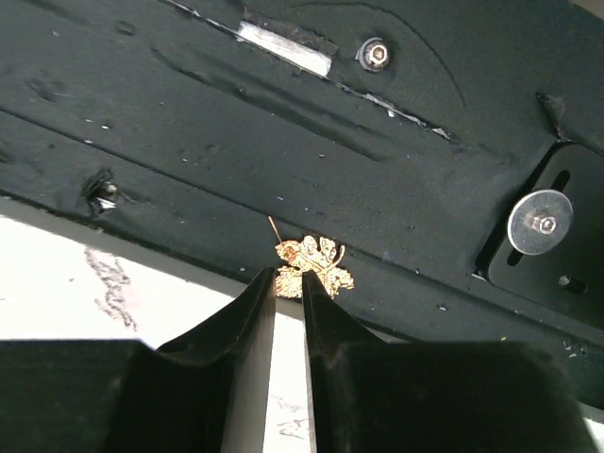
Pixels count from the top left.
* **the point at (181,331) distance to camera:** 168 millimetres
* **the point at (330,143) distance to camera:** 150 millimetres
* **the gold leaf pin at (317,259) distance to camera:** 169 millimetres
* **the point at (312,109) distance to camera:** 145 millimetres
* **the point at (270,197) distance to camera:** 155 millimetres
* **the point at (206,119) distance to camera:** 143 millimetres
